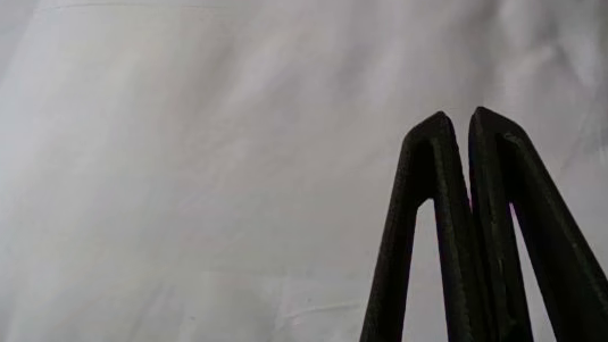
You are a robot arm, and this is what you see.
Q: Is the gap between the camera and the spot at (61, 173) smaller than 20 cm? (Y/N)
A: N
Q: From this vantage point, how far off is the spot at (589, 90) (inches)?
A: Roughly 13.5 in.
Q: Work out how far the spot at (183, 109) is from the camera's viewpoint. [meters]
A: 0.363 m from the camera.
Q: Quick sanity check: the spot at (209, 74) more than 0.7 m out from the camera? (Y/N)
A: N
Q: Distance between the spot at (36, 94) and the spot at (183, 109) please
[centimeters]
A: approx 7.4 cm
